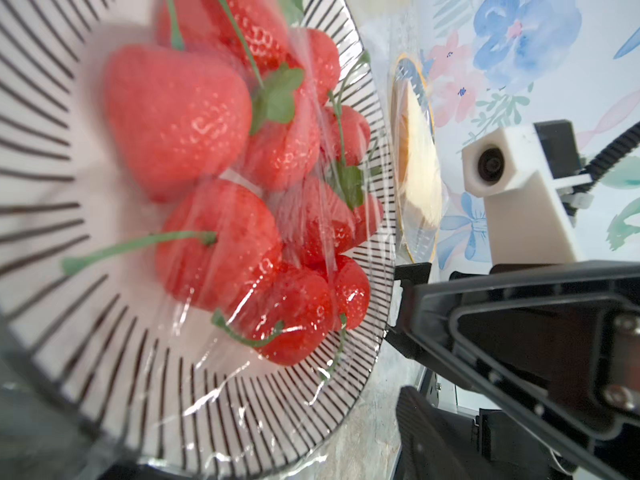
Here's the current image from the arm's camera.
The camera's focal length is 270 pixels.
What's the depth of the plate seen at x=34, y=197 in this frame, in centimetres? around 5.9 cm
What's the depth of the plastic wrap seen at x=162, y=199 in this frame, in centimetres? around 7.2 cm
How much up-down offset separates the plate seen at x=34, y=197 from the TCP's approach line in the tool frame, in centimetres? up 7.0 cm
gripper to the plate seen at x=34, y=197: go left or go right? left
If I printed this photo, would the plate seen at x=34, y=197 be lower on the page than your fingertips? no
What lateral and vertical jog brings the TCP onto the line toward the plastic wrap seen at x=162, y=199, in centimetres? left 3.8 cm; up 6.6 cm
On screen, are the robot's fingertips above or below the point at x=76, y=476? above
